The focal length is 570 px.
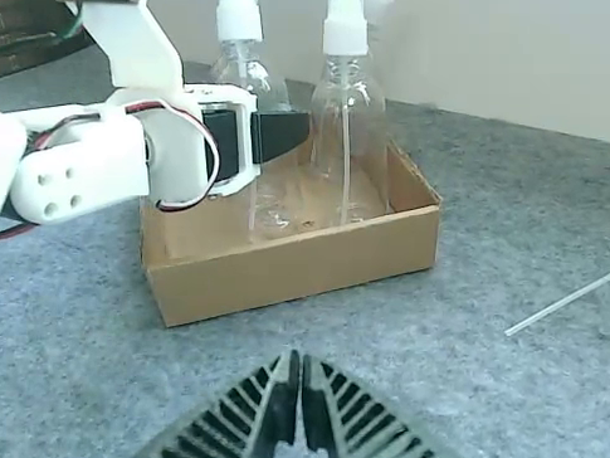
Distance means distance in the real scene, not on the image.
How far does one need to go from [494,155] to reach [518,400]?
0.227 m

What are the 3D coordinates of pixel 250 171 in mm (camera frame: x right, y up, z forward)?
(-25, 27, 268)

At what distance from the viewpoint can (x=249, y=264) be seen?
28.4 cm

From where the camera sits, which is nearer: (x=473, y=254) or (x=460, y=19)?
(x=473, y=254)

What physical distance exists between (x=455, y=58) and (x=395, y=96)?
69mm

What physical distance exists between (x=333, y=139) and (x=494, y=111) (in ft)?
0.682

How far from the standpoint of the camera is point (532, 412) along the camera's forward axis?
234 millimetres

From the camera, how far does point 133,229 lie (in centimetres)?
38.2

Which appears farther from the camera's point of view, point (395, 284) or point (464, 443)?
point (395, 284)

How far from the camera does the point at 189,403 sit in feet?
0.846

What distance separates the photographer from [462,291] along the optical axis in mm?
300

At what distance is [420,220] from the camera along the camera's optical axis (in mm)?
293

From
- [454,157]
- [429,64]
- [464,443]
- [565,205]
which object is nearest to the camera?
[464,443]

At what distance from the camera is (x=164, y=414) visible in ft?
0.834

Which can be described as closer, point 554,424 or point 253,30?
point 554,424

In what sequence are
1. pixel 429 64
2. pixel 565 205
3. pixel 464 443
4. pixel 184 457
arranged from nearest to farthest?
1. pixel 184 457
2. pixel 464 443
3. pixel 565 205
4. pixel 429 64

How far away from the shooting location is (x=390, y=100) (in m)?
0.521

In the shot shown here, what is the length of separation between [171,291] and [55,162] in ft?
0.332

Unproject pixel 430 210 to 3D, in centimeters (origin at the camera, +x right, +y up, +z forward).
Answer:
(6.5, 1.0, 29.1)

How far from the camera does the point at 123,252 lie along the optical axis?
0.360 meters

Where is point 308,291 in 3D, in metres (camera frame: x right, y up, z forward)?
(0.002, -0.034, 0.305)

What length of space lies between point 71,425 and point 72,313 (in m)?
0.078

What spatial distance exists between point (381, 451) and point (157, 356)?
0.690 feet
